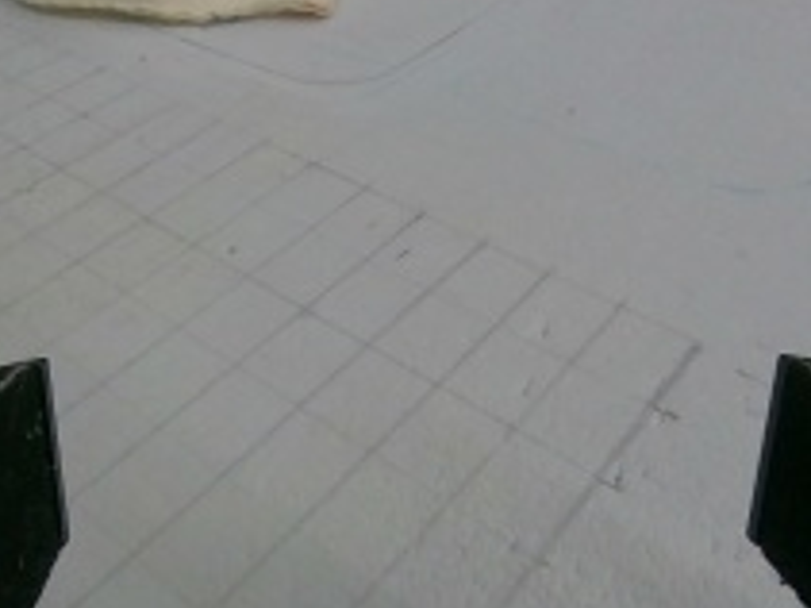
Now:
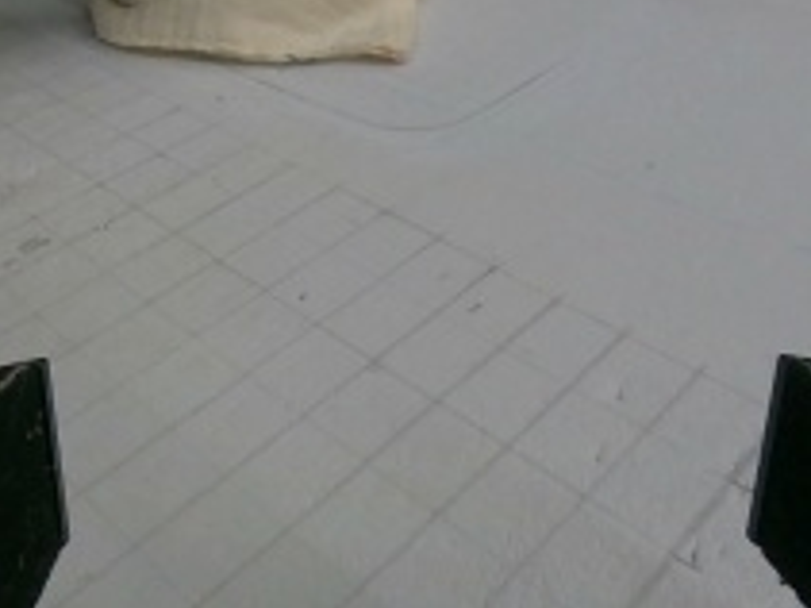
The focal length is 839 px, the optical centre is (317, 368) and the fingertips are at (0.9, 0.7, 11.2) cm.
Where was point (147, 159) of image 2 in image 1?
[71, 121]
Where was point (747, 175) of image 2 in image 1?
[663, 117]
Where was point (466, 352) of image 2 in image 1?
[396, 296]
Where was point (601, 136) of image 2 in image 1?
[523, 84]
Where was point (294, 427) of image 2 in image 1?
[227, 376]
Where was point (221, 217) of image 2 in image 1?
[147, 175]
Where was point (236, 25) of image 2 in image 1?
out of view
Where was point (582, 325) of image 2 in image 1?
[507, 266]
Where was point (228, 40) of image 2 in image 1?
[149, 0]
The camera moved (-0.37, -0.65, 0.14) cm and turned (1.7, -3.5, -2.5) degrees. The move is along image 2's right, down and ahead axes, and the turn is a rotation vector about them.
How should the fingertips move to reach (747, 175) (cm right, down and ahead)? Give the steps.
Match in image 1: (663, 117)
Lens distortion: small
With the camera's turn undone = (663, 117) rotated by (-1.7, 3.5, 2.5) degrees = (732, 154)
Parallax in y = 154 - 175 = -21 px
Pixels from centre = 154 - 368 = -214 px
Depth = (focal length · move down - pixels from centre · move ahead) / parallax = (839 · (-0.65) - (-214) · 0.14) / (-21) = (-545.35 - (-29.96)) / (-21) = -515.39 / (-21) = 24.5 cm
Right of the camera ≈ 12.7 cm
Down from the camera ≈ -5.7 cm
From the fingertips = (right, down, depth) - fingertips = (12.7, -5.7, 24.5) - (0.9, 0.7, 11.2) = (11.8, -6.4, 13.3) cm
Between the fingers? no
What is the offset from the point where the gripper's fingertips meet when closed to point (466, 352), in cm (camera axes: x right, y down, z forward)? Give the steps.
Match in image 1: (396, 296)
Lens distortion: small
With the camera's turn undone = (396, 296) rotated by (-1.7, 3.5, 2.5) degrees = (450, 325)
Parallax in y = 325 - 352 = -27 px
Pixels from centre = 325 - 368 = -43 px
Depth = (focal length · move down - pixels from centre · move ahead) / parallax = (839 · (-0.65) - (-43) · 0.14) / (-27) = (-545.35 - (-6.02)) / (-27) = -539.33 / (-27) = 20.0 cm
Right of the camera = (x - centre x) · depth / focal length = (466 - 317) · 20.0 / 839 = 3.6 cm
Down from the camera = (y - centre y) · depth / focal length = (352 - 368) · 20.0 / 839 = -0.4 cm
From the fingertips = (right, down, depth) - fingertips = (3.6, -0.4, 20.0) - (0.9, 0.7, 11.2) = (2.7, -1.1, 8.8) cm
Between the fingers? no
